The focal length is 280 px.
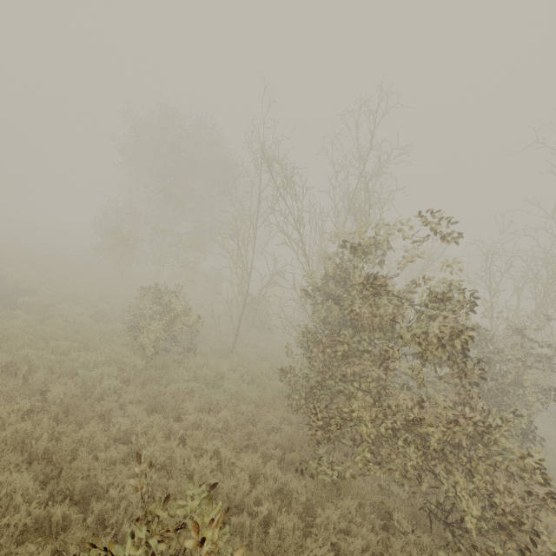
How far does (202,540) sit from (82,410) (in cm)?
580

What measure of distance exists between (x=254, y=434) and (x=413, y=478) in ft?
13.2

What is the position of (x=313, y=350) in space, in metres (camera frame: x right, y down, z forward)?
(0.94, 1.94, 7.45)

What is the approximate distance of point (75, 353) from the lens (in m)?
8.74

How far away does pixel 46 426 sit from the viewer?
5723mm

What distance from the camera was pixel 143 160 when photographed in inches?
914

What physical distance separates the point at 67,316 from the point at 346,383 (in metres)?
11.9

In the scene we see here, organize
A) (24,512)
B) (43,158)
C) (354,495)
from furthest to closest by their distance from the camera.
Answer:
1. (43,158)
2. (354,495)
3. (24,512)

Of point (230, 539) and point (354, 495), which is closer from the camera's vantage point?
point (230, 539)

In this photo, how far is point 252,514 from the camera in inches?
217

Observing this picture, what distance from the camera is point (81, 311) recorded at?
12414 millimetres

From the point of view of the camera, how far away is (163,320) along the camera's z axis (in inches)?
415

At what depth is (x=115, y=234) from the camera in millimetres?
18703

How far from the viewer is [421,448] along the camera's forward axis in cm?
561

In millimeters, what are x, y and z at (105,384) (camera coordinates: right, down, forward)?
(-4715, 2910, 7602)

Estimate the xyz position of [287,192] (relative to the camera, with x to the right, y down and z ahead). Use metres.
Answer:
(0.32, -3.02, 9.81)

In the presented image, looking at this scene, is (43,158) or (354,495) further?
(43,158)

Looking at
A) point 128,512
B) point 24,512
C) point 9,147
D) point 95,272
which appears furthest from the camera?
point 9,147

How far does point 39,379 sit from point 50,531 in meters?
4.18

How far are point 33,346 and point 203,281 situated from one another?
1558 cm

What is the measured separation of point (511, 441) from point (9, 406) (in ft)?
43.8

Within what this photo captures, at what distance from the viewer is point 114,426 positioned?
629 cm
